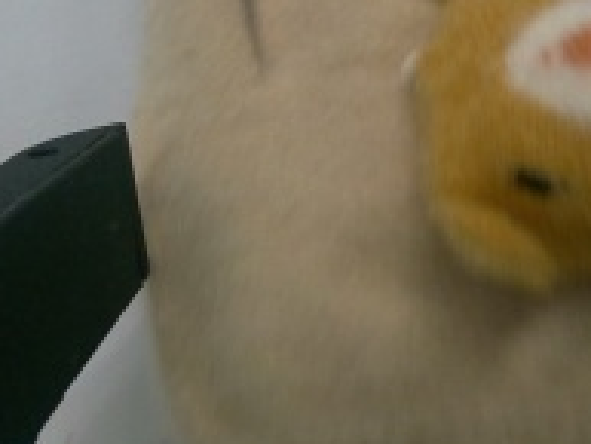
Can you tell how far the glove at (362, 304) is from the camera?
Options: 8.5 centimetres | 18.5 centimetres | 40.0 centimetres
8.5 centimetres
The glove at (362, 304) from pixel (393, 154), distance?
2.2 centimetres
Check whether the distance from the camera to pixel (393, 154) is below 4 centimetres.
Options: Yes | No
No
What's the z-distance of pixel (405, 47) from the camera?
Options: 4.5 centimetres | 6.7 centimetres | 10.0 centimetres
10.0 centimetres
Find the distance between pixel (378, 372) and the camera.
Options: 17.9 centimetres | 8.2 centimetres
8.2 centimetres
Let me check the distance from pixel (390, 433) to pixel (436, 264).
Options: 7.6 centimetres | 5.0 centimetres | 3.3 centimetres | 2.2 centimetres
2.2 centimetres
